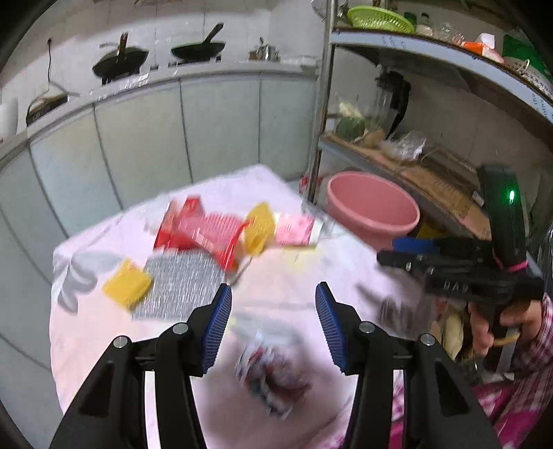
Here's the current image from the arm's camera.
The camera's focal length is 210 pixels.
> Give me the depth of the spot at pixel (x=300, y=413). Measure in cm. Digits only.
15.6
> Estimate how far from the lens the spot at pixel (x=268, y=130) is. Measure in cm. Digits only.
107.9
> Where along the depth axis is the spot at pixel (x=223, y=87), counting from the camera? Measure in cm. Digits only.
79.5
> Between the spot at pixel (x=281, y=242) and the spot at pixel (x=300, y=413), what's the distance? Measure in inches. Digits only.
9.2
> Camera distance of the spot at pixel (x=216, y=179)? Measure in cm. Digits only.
44.6
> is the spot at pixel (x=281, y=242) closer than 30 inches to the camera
yes
